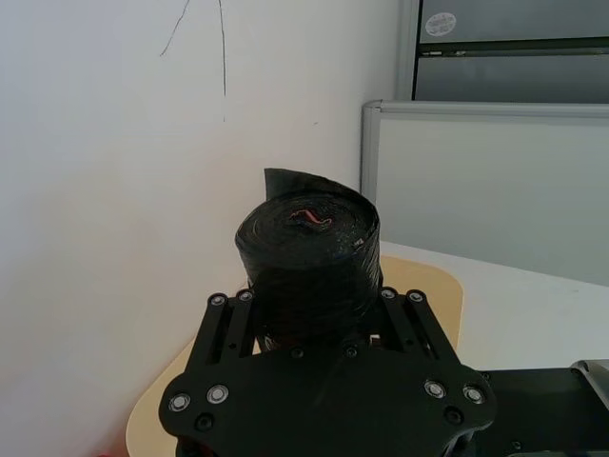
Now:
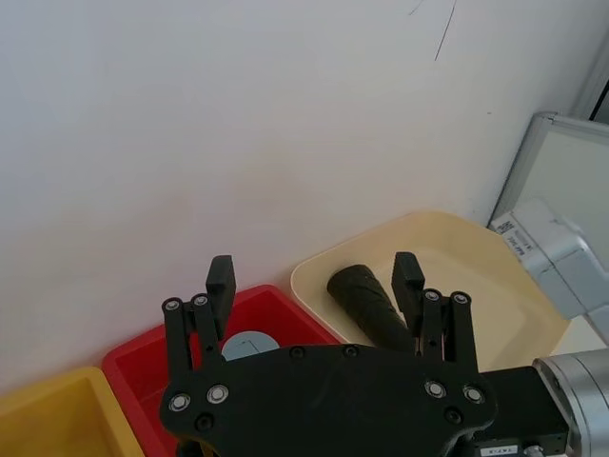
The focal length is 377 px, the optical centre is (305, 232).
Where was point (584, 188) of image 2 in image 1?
[429, 165]
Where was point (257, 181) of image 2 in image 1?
[9, 347]
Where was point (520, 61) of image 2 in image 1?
[328, 62]
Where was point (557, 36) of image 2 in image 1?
[354, 28]
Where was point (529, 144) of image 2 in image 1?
[368, 135]
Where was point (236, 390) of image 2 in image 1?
on the gripper
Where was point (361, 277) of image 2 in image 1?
hidden
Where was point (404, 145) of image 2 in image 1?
[228, 196]
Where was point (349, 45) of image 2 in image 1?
[83, 118]
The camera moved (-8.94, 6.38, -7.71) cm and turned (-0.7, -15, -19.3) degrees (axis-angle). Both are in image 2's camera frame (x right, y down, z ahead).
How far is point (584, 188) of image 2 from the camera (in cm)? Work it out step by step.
Same point in image 1: (429, 165)
Lens distortion: small
Without the rotation = (429, 165) rotated by (0.7, 15, 19.3) degrees = (570, 220)
Disparity in y = 220 - 188 = 32 px
Pixels from centre = 220 - 232 = -12 px
Depth = (focal length · move down - pixels from centre · move ahead) / disparity = (377 · 6.38 - (-12) · (-7.71)) / 32 = (2405.26 - 92.52) / 32 = 2312.74 / 32 = 72.3 cm
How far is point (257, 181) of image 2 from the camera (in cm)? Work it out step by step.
Same point in image 1: (9, 347)
Lens distortion: small
Without the rotation = (9, 347) rotated by (0.7, 15, 19.3) degrees = (127, 252)
Disparity in x = 127 - 257 = -130 px
Pixels from centre = 127 - 305 = -178 px
Depth = (focal length · move right - pixels from centre · move ahead) / disparity = (377 · (-8.94) - (-178) · (-7.71)) / (-130) = (-3370.38 - 1372.38) / (-130) = -4742.76 / (-130) = 36.5 cm
